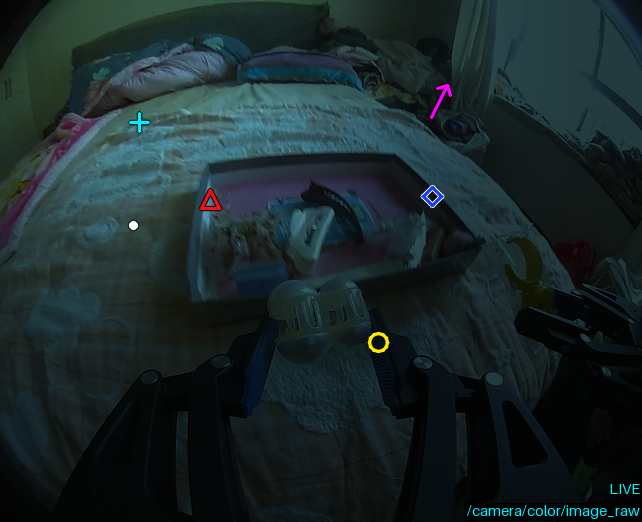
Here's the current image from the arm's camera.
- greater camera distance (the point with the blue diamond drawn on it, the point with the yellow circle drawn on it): the point with the blue diamond drawn on it
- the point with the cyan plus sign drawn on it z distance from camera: 0.509 metres
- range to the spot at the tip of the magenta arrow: 1.337 metres
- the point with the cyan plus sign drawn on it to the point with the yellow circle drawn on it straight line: 0.823 metres
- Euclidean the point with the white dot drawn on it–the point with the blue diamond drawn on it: 0.411 metres
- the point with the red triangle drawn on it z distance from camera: 0.297 metres
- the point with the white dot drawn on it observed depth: 0.254 metres
